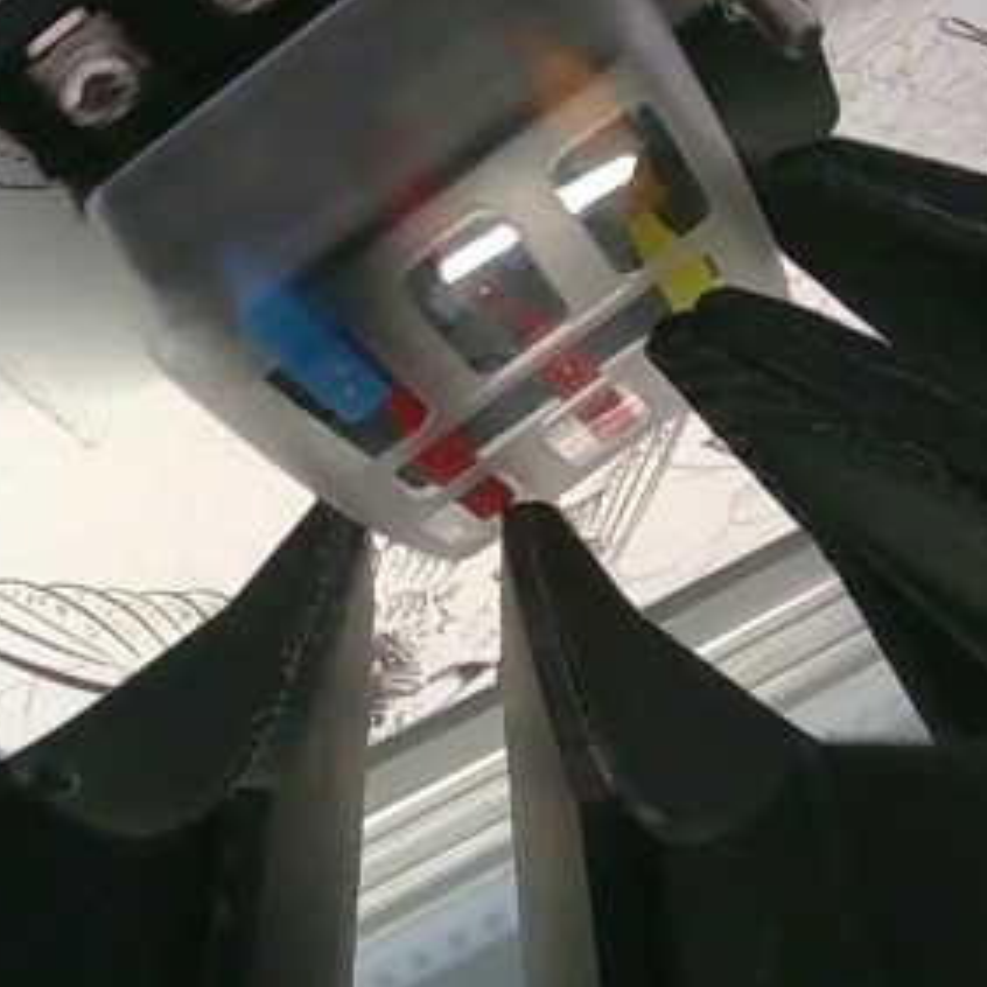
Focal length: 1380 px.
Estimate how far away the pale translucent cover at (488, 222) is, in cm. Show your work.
True span ≈ 5.0 cm
Opposite edges: (232, 421), (688, 67)
Span in pixels = √((688 − 232)² + (421 − 67)²) = 577 px
Depth = focal length × true span / span in pixels = 1380 × 5.0 / 577 = 12.0 cm
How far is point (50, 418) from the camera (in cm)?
15.2
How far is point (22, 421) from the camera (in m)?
0.151
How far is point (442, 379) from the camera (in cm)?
12.6
